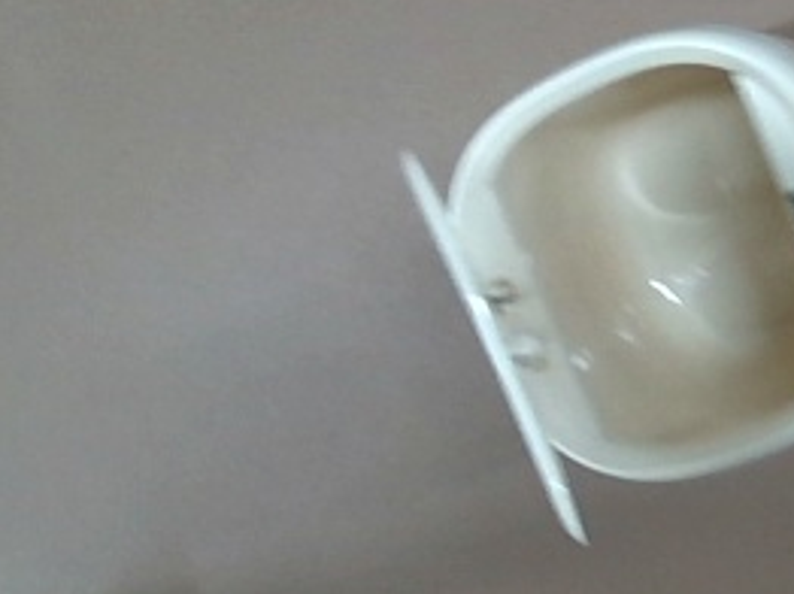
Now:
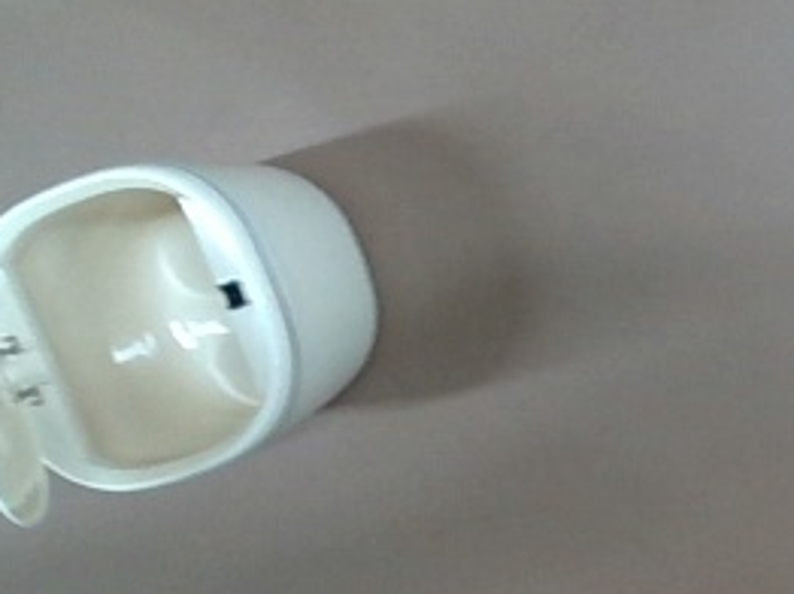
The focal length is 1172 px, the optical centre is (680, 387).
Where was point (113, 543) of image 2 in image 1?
[565, 524]
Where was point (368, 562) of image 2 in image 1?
out of view
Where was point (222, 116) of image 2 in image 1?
out of view
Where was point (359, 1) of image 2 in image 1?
out of view
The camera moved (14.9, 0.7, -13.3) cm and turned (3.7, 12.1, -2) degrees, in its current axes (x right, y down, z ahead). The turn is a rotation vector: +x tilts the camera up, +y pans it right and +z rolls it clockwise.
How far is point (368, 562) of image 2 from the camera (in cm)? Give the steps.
Match in image 1: out of view, so can't triangulate
Depth ≈ 63.5 cm
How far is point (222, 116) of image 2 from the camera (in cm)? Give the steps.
Match in image 1: out of view, so can't triangulate
Depth ≈ 59.0 cm
